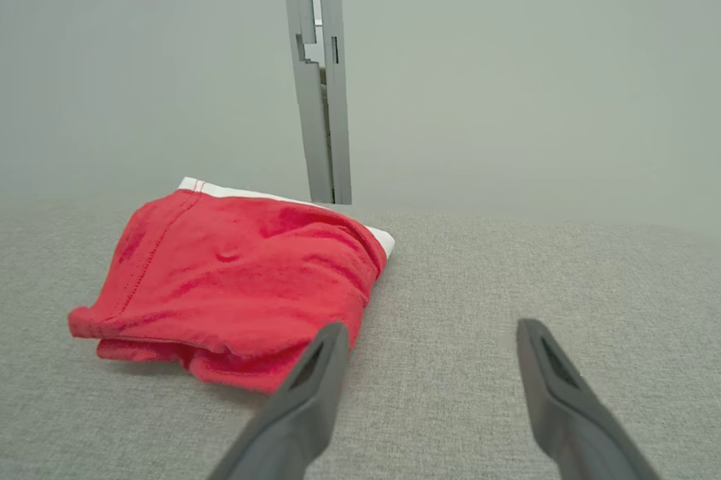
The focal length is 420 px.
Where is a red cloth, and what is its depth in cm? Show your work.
Pixel: (240, 270)
Endpoints: (112, 260), (361, 316)
Apparent size = sqrt((361 - 112)**2 + (316 - 260)**2) = 255 px
Actual size ~ 15.3 cm
Distance = focal length * actual size / apparent size = 420 * 15.3 / 255 = 25.2 cm
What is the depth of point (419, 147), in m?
0.705
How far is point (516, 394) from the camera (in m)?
0.238
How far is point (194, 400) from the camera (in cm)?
22.1
